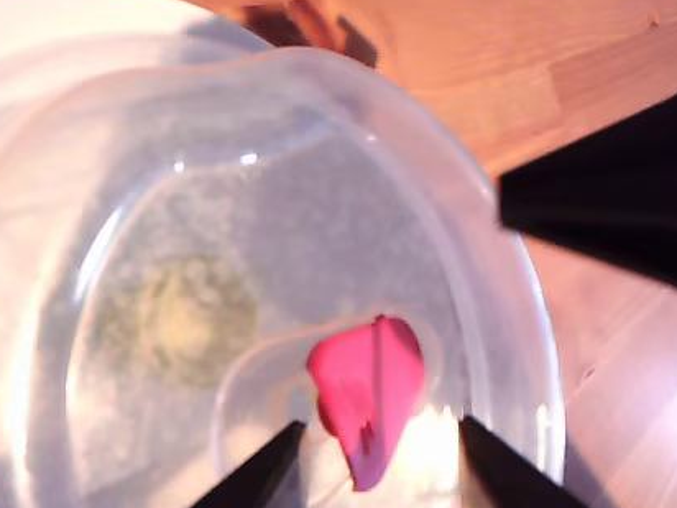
Question: Compute the depth of the spot at (344,247) in camera coordinates.
[A] 238 mm
[B] 407 mm
Answer: [A]

Question: Compute the depth of the spot at (51,277) in camera coordinates.
[A] 330 mm
[B] 181 mm
[C] 601 mm
Answer: [B]

Question: Compute the depth of the spot at (137,229) in camera coordinates.
[A] 198 mm
[B] 53 mm
[C] 382 mm
[D] 103 mm
Answer: [A]

Question: Compute the depth of the spot at (15,447) in camera coordinates.
[A] 170 mm
[B] 365 mm
Answer: [A]

Question: Compute the depth of the spot at (68,46) in camera coordinates.
[A] 180 mm
[B] 319 mm
Answer: [A]

Question: Compute the depth of the spot at (385,392) in camera coordinates.
[A] 63 mm
[B] 159 mm
[C] 100 mm
Answer: [B]

Question: At what distance from the camera does the spot at (84,68) appear?
[A] 80 mm
[B] 121 mm
[C] 280 mm
[D] 184 mm
Answer: [D]

Question: how far between the spot at (137,229) and the spot at (385,392)
[A] 82 mm
[B] 58 mm
Answer: [A]

